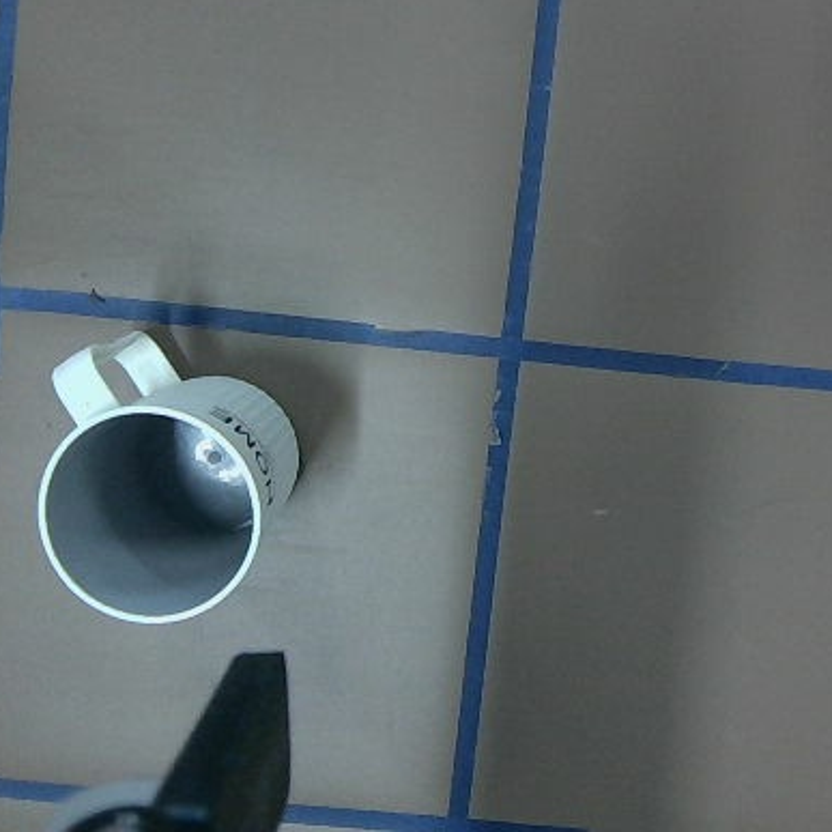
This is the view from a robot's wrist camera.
Prompt: Does reaching the cup seen at column 160, row 501 mean moving the hand left or right?
Response: Left

Prompt: How much farther forward along the gripper's axis is the cup seen at column 160, row 501 than the fingertips?
Response: 10.4 inches

